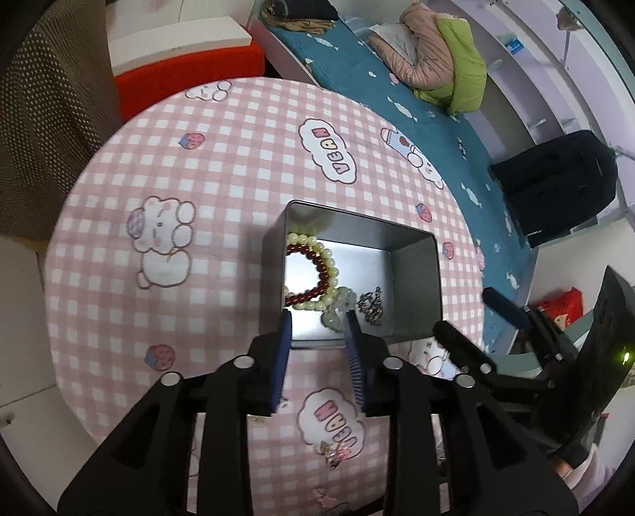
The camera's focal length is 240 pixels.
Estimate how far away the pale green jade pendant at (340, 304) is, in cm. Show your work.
Real span ~ 4.2 cm
Endpoints: (329, 329), (349, 288)
Span in the image = sqrt((349 - 329)**2 + (329 - 288)**2) = 46 px
Depth = focal length * real span / span in the image = 240 * 4.2 / 46 = 21.9 cm
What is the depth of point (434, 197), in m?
0.334
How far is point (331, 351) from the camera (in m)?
0.211
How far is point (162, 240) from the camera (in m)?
0.172
